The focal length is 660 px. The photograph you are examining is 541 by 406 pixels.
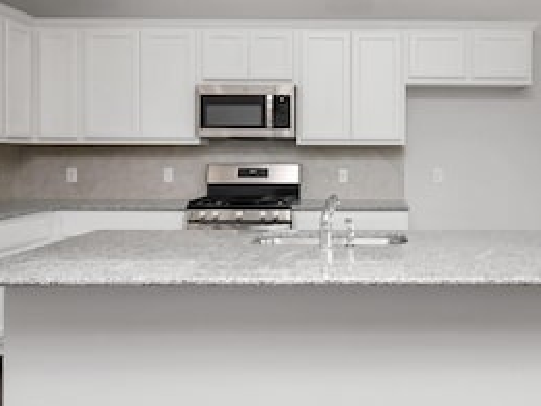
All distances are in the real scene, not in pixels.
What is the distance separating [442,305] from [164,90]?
3.45 metres

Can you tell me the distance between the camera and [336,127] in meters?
5.12

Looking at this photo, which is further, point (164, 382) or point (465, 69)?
point (465, 69)

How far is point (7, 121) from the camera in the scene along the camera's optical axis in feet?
16.3

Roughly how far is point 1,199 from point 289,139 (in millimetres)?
2287

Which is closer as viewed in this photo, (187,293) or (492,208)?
(187,293)

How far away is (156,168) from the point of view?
571cm

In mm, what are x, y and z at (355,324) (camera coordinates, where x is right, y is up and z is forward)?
(321, -443, 2442)

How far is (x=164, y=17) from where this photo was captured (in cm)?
549

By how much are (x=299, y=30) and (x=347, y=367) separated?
3252mm

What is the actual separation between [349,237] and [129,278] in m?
1.08

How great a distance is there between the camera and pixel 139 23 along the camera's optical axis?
522cm

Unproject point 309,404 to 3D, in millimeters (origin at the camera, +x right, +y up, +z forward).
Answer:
(157, -738, 2487)

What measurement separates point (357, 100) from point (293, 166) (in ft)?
2.61

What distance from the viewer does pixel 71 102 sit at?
5342mm

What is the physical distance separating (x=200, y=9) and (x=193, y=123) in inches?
40.2

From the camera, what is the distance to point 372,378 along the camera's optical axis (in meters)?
2.45

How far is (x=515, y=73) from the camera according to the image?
4905mm

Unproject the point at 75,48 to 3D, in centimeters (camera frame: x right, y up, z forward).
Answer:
(-146, 119, 528)

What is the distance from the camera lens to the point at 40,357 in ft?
8.51
